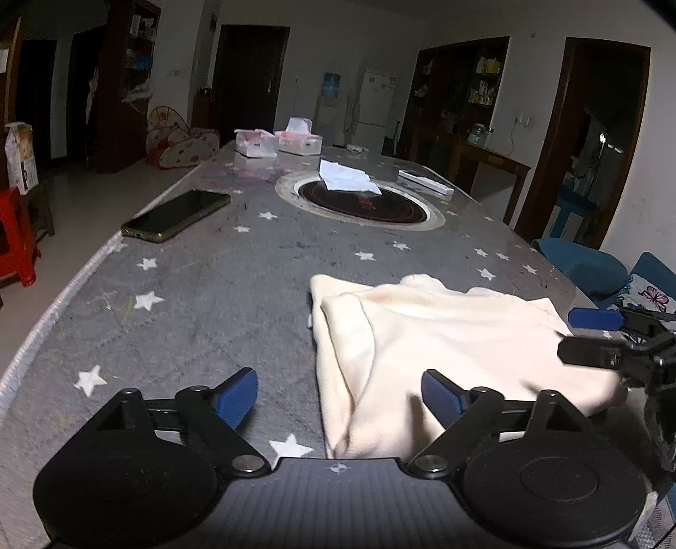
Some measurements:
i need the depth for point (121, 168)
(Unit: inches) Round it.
The depth is 109 inches.
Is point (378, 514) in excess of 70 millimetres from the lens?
no
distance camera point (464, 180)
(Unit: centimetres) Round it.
It's roughly 301 centimetres from the lens.
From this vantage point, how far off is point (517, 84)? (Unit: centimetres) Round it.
It's about 206 centimetres away.
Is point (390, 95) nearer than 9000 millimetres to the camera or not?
yes
